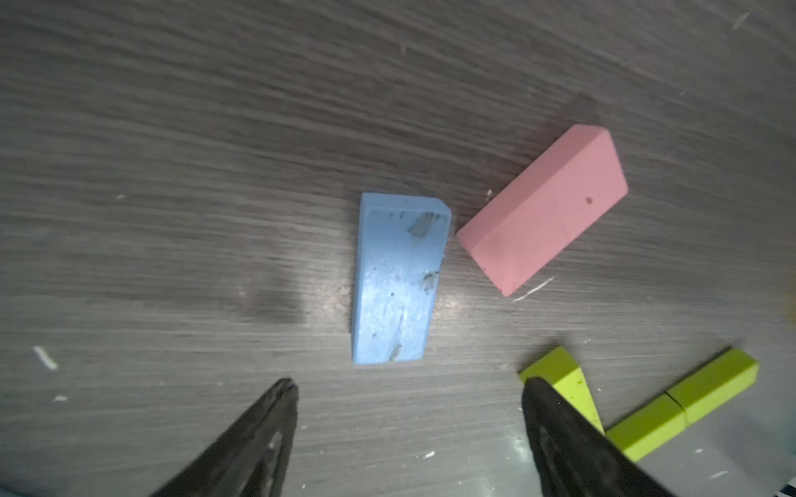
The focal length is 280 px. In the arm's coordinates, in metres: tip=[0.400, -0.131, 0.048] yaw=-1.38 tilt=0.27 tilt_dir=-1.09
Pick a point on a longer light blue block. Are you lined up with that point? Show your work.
Longer light blue block: pixel (404, 225)
Where the gripper would land: (396, 366)
Offset right in the picture: about 0.002 m
Offset up in the picture: about 0.055 m
Picture right, in the arm's axes = (cos(yaw), sin(yaw)) = (cos(-1.38), sin(-1.38)) = (0.190, -0.982)
Picture up, in the arm's axes = (-sin(yaw), cos(yaw)) = (0.982, 0.190)
Move = offset right * picture right + offset up * picture up = 0.002 * (0.190, -0.982) + 0.055 * (0.982, 0.190) = (0.054, 0.008) m
New position = tip + move = (0.400, -0.131) + (0.054, 0.008) = (0.454, -0.123) m
Length of the move = sqrt(0.054^2 + 0.008^2) = 0.055 m
Lined up (within 0.02 m)? 0.055 >= 0.02, so no
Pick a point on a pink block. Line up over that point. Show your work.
Pink block: pixel (568, 189)
Where the gripper would land: (396, 366)
Offset right in the picture: about 0.057 m
Offset up in the picture: about 0.062 m
Picture right, in the arm's axes = (cos(yaw), sin(yaw)) = (cos(-1.38), sin(-1.38)) = (0.190, -0.982)
Picture up, in the arm's axes = (-sin(yaw), cos(yaw)) = (0.982, 0.190)
Move = offset right * picture right + offset up * picture up = 0.057 * (0.190, -0.982) + 0.062 * (0.982, 0.190) = (0.072, -0.044) m
New position = tip + move = (0.400, -0.131) + (0.072, -0.044) = (0.472, -0.175) m
Length of the move = sqrt(0.072^2 + (-0.044)^2) = 0.084 m
Already lined up (within 0.02 m)? 0.084 >= 0.02, so no
